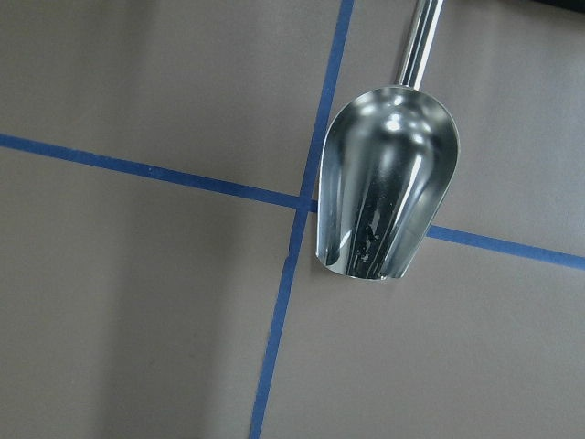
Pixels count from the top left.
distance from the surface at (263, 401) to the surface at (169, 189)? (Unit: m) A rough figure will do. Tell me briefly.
roughly 0.19 metres

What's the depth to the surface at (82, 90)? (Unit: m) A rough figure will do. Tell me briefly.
I'd estimate 0.33 metres.

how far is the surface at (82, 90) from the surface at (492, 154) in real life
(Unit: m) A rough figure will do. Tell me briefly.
Around 0.33 metres, point to point.

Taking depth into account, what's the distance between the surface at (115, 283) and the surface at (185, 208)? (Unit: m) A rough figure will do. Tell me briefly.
The distance is about 0.08 metres.

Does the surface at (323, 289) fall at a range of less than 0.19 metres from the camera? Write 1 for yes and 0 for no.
0

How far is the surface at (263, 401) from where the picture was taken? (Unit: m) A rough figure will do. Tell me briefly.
Depth: 0.34 metres.

